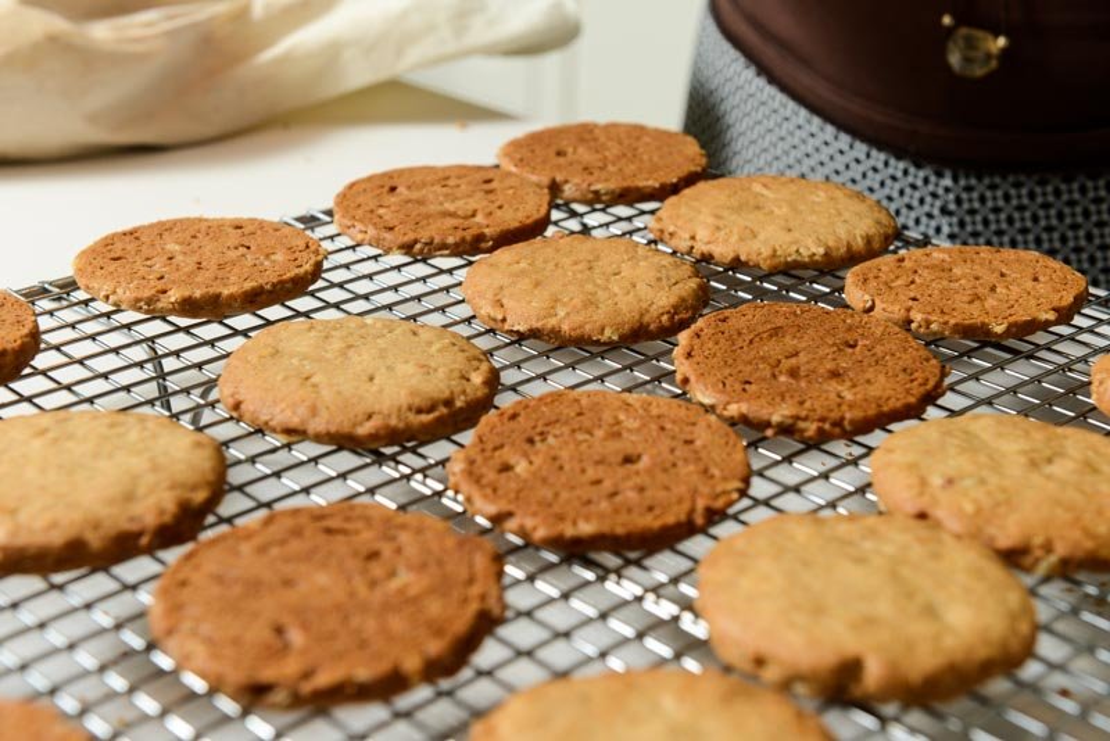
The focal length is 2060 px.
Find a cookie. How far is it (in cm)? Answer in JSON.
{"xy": [329, 605], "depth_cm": 40.8}
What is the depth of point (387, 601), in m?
0.410
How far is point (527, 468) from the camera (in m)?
0.461
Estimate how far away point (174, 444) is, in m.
0.464
